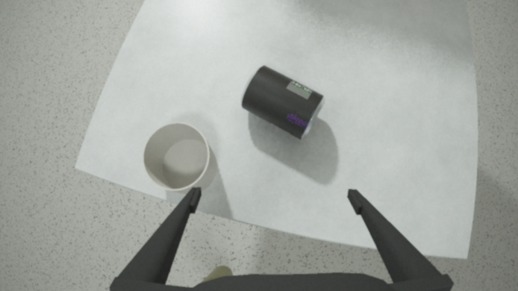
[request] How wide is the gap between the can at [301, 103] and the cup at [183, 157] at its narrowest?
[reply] 7.3 cm.
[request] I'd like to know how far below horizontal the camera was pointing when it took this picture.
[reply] 76°.
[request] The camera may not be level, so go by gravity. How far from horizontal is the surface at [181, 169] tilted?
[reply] 0°.
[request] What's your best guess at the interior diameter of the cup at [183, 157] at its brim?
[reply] 8.9 cm.
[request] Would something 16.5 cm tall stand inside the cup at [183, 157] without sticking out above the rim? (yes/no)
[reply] No.
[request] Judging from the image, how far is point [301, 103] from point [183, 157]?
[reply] 20.0 cm.
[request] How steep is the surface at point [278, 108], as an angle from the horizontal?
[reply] 38°.
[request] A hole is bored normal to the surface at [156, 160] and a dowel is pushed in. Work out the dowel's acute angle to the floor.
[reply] 2°.
